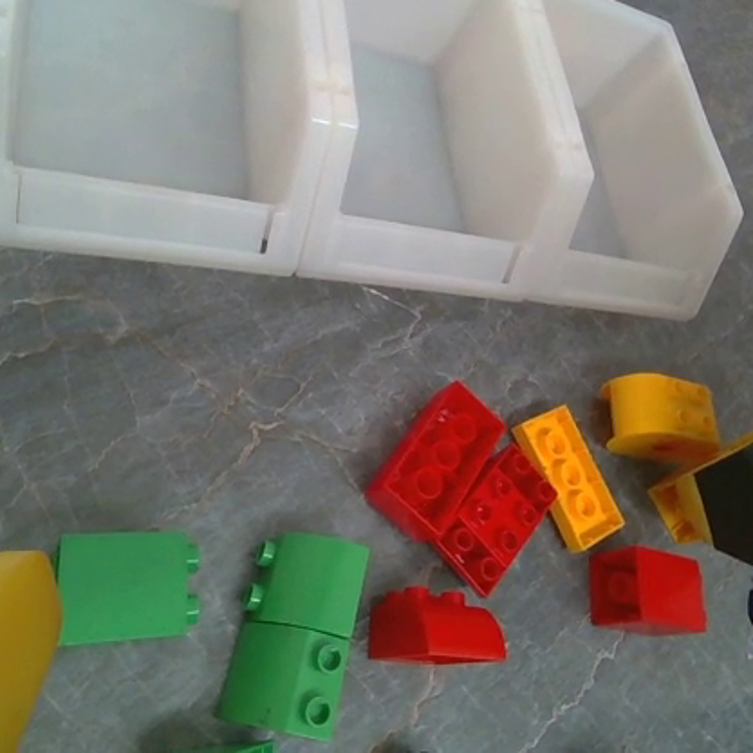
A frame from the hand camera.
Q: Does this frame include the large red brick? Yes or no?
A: Yes
